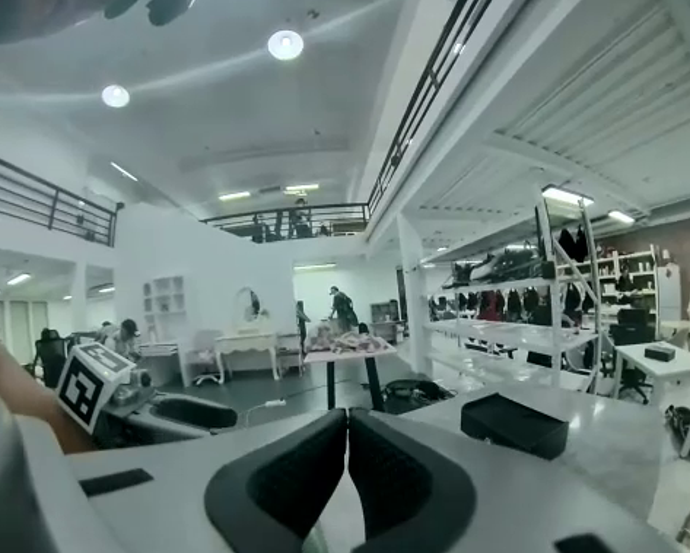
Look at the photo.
Q1. camera to point (512, 172) distance pls
Round it.
A1. 2.5 m

Q2. What depth does the camera see point (247, 218) at? Round it.
A2. 5.8 m

Q3. Which is nearest the camera out of point (457, 258) and point (309, 339)?
A3. point (309, 339)

Q4. Which of point (232, 155) and point (296, 105) is at the greater distance from the camera?
A4. point (232, 155)

Q5. Point (247, 218) from point (457, 258), distance? Round it.
A5. 5.4 m

Q6. please estimate depth for point (289, 199)
Round it.
A6. 8.3 m

